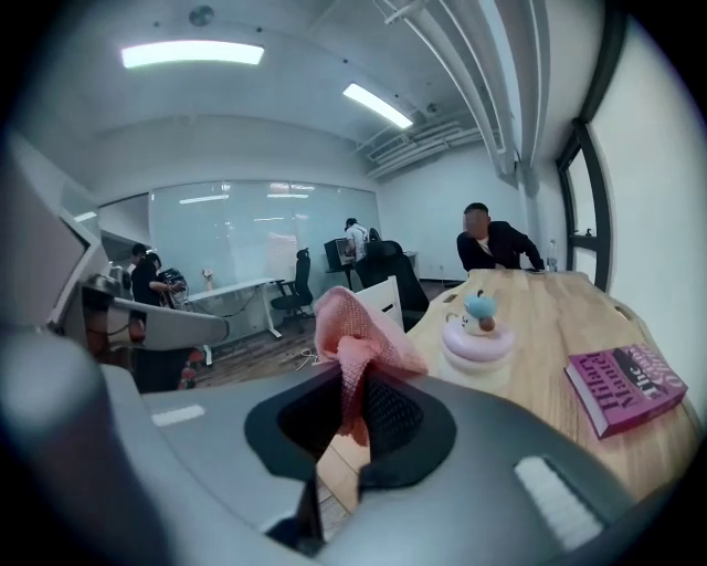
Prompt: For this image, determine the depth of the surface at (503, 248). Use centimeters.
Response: 96.9 centimeters

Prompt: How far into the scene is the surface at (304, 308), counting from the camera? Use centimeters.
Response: 274.5 centimeters

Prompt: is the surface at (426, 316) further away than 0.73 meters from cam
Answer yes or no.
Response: No

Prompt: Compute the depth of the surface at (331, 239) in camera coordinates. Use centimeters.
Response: 316.5 centimeters

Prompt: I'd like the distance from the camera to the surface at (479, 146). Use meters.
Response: 2.037 meters

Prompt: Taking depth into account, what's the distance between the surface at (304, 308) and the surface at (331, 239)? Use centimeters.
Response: 141.8 centimeters

